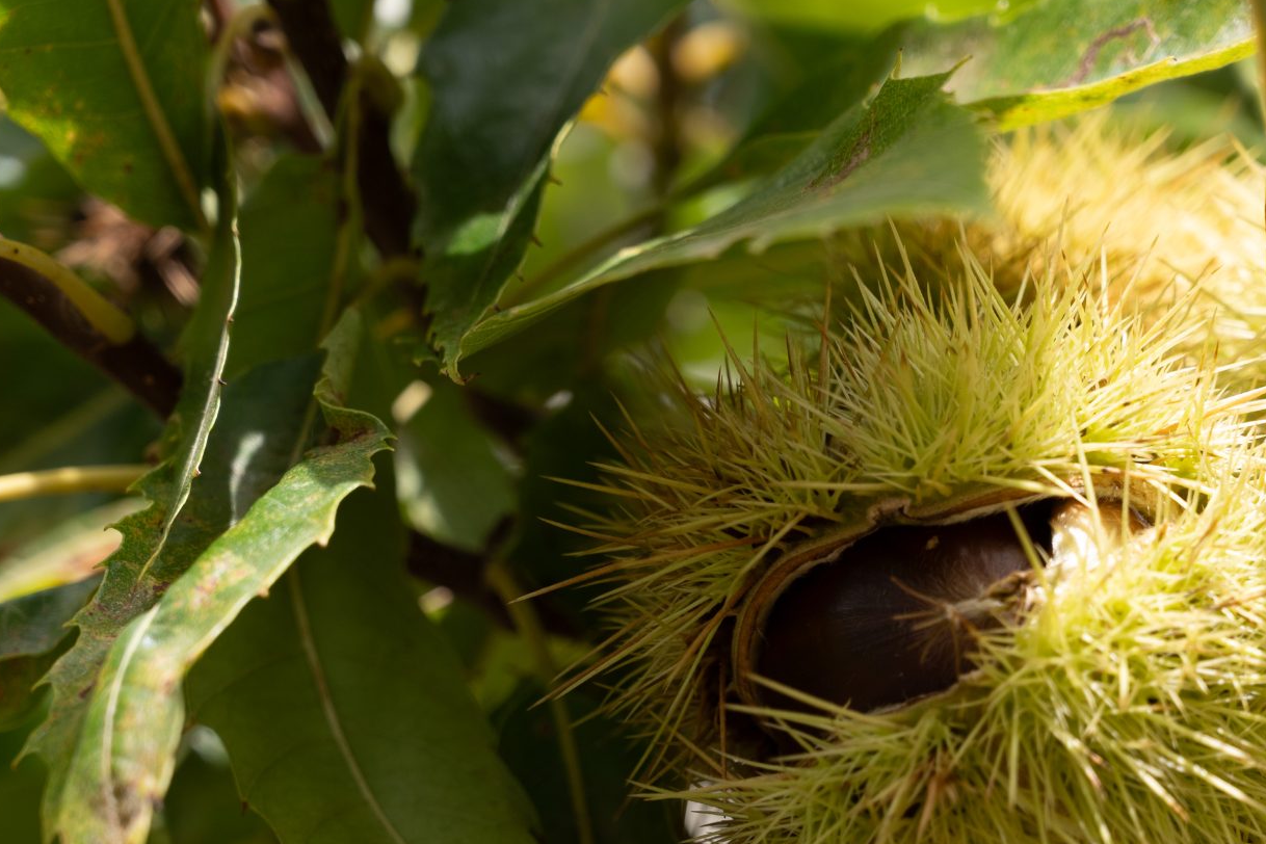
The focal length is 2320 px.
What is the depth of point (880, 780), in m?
0.170
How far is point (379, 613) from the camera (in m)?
0.196
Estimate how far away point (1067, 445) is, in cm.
17.5
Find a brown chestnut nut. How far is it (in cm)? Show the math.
Location: (901, 608)
Opposite edges: (742, 690), (1066, 504)
Size in pixels = sqrt((1066 - 742)^2 + (690 - 504)^2) = 374 px
True size ≈ 2.9 cm
Distance from the camera = focal length * true size / size in pixels = 2320 * 2.9 / 374 = 18.0 cm
